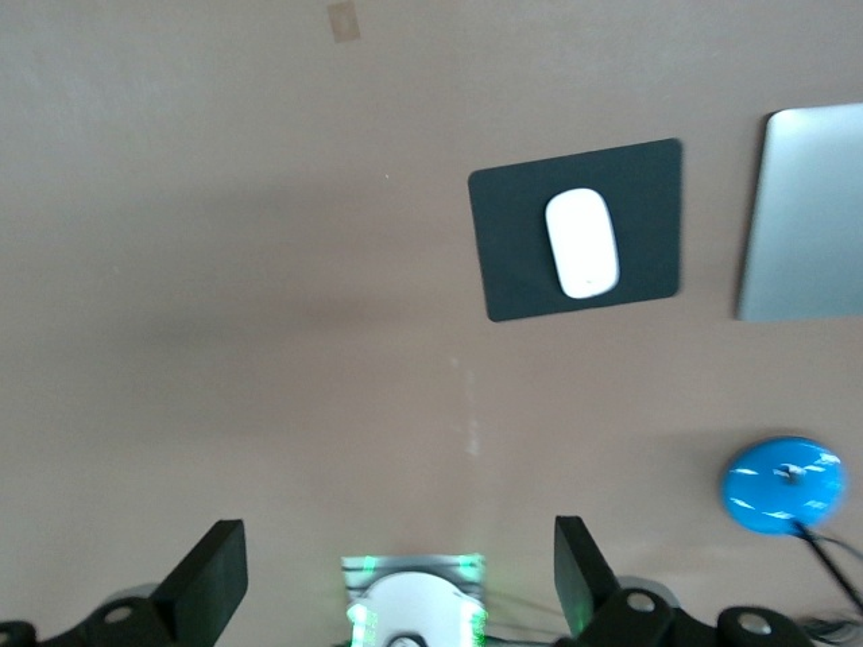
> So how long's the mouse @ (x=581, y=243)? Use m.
0.113 meters
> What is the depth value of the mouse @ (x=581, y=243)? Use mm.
524 millimeters
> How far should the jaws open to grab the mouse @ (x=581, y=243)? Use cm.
6.4 centimeters
